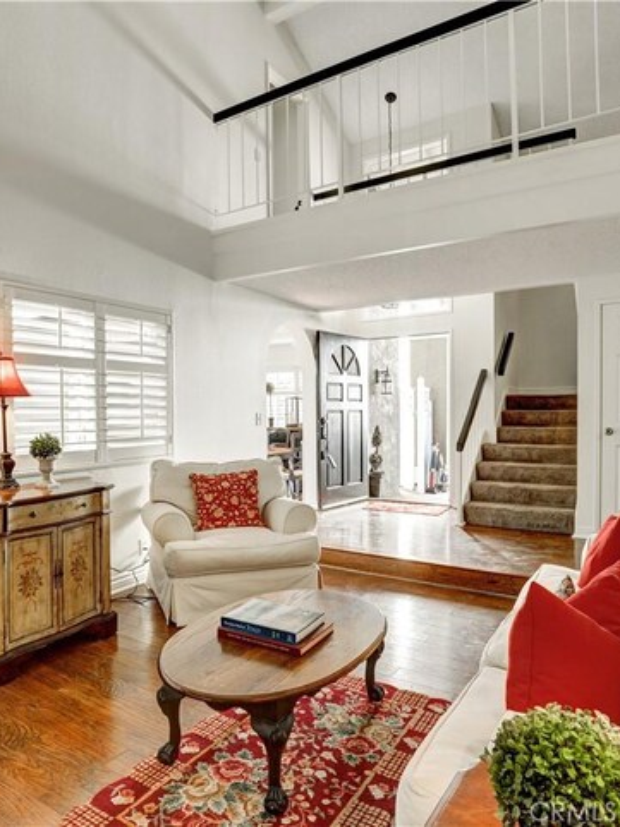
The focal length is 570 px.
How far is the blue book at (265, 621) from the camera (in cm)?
213.4
